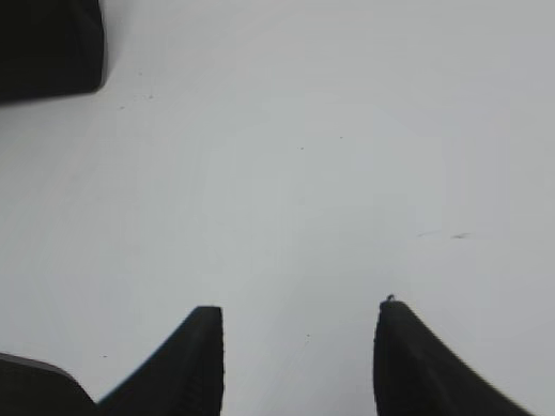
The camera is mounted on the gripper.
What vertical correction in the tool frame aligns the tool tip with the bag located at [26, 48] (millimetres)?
Up 38 millimetres

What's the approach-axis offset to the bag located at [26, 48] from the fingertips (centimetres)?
32.7 centimetres

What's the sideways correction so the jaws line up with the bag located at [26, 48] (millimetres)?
Left 201 millimetres

